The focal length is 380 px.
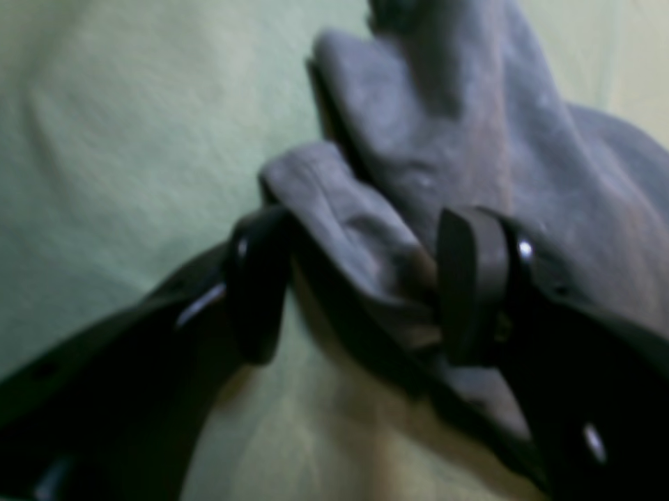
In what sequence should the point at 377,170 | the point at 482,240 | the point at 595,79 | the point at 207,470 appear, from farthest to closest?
the point at 595,79 > the point at 377,170 > the point at 207,470 > the point at 482,240

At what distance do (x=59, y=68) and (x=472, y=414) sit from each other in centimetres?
18.3

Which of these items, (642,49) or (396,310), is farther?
(642,49)

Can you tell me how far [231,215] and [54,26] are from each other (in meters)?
0.070

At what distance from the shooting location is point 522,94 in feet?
0.569

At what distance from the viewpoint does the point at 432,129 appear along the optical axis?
0.458 ft

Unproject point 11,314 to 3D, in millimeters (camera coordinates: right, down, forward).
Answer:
(-80, 16, 100)

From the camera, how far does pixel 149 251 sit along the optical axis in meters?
0.115

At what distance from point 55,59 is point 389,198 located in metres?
0.106

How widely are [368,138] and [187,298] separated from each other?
8.4 cm

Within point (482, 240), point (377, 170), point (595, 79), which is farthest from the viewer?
point (595, 79)

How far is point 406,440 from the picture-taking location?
5.56 inches

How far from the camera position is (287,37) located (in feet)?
0.478

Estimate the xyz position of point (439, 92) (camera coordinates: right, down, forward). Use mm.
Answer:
(40, -60, 142)

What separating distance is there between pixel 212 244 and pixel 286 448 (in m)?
0.069

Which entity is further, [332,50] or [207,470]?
[332,50]

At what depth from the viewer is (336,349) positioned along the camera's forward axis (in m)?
0.134

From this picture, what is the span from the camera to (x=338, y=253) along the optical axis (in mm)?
118

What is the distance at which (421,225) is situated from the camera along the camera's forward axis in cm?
13.2

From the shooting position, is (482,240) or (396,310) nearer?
(482,240)

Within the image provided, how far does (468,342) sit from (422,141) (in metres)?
0.078

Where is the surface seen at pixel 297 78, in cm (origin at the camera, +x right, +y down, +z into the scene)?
(-1.4, -6.5, 14.5)

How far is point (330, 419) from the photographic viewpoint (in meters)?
0.130
